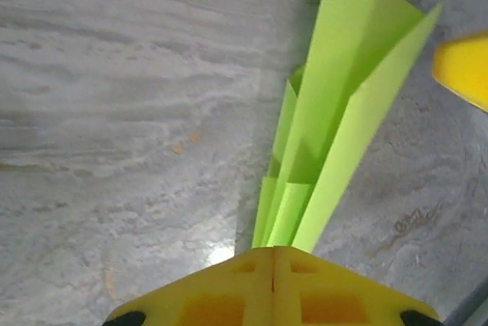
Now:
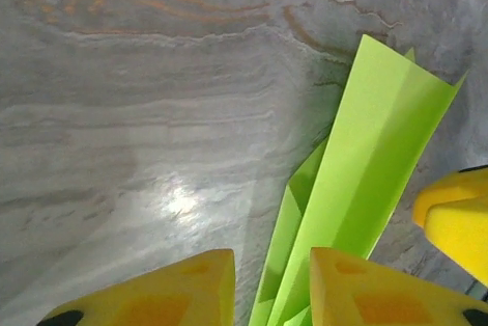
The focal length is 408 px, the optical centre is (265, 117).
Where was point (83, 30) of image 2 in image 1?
out of view
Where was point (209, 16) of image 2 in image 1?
out of view
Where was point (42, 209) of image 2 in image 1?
[99, 42]
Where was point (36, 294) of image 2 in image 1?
[93, 107]
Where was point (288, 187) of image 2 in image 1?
[288, 81]
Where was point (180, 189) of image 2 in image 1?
[198, 58]
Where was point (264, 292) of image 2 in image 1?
[274, 175]
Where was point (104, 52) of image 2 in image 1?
out of view
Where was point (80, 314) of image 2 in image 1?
on the gripper
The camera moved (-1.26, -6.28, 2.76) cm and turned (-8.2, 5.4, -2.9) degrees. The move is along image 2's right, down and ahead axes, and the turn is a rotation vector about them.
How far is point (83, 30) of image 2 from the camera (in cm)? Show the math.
Same point in image 1: out of view, so can't triangulate
Depth ≈ 8.6 cm
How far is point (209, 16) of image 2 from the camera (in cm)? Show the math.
Same point in image 1: out of view, so can't triangulate
Depth ≈ 10.6 cm
